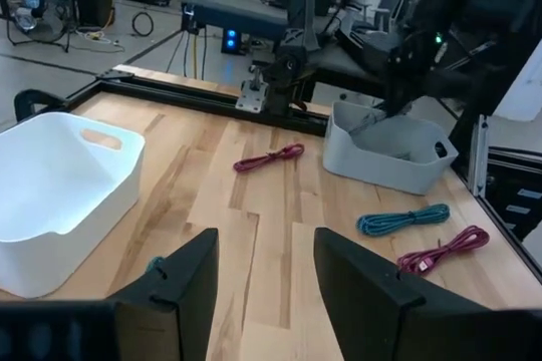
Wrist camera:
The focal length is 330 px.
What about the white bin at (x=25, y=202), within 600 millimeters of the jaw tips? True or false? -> true
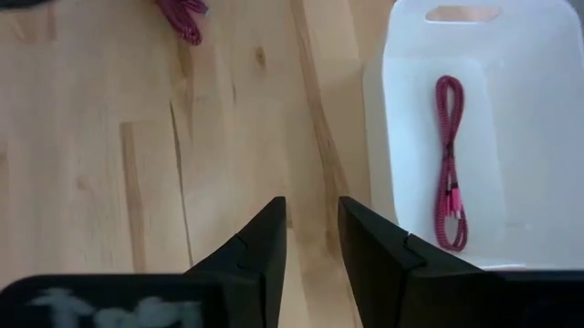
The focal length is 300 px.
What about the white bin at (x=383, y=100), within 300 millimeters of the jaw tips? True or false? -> true
